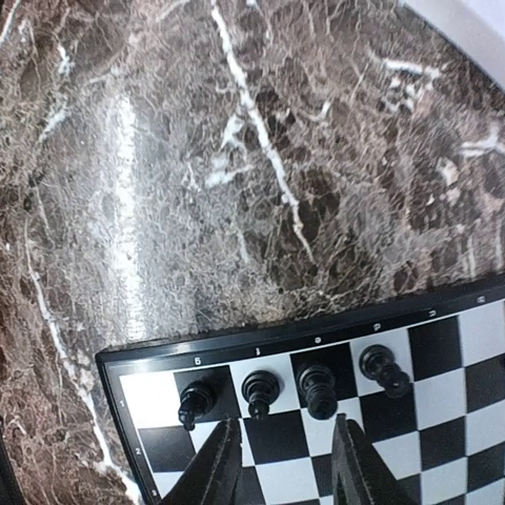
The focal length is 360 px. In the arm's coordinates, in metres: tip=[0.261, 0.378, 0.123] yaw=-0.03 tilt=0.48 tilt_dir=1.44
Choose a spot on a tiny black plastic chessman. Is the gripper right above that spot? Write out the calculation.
Tiny black plastic chessman: pixel (261, 384)
Going straight down, the gripper lands at: (278, 360)
Gap right in the image ~ -0.009 m
Gap up in the image ~ -0.010 m
Image right, in the arm's axes = (cos(yaw), sin(yaw)) = (cos(-0.03), sin(-0.03)) = (1.000, -0.030)
Image up, in the arm's axes = (-sin(yaw), cos(yaw)) = (0.030, 1.000)
Move = gap right * image right + gap up * image up = -0.009 * (1.000, -0.030) + (-0.010) * (0.030, 1.000) = (-0.009, -0.010) m
New position = tip + move = (0.261, 0.378) + (-0.009, -0.010) = (0.252, 0.368) m
Distance to move = sqrt((-0.009)**2 + (-0.010)**2) = 0.013 m
Lined up (within 0.02 m)? 0.013 < 0.02, so yes
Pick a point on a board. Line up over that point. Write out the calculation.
Board: pixel (465, 439)
Going straight down, the gripper lands at: (278, 360)
Gap right in the image ~ 0.112 m
Gap up in the image ~ -0.059 m
Image right, in the arm's axes = (cos(yaw), sin(yaw)) = (cos(-0.03), sin(-0.03)) = (1.000, -0.030)
Image up, in the arm's axes = (-sin(yaw), cos(yaw)) = (0.030, 1.000)
Move = gap right * image right + gap up * image up = 0.112 * (1.000, -0.030) + (-0.059) * (0.030, 1.000) = (0.110, -0.062) m
New position = tip + move = (0.261, 0.378) + (0.110, -0.062) = (0.371, 0.316) m
Distance to move = sqrt(0.110**2 + (-0.062)**2) = 0.126 m
Already lined up (within 0.02 m)? 0.126 >= 0.02, so no
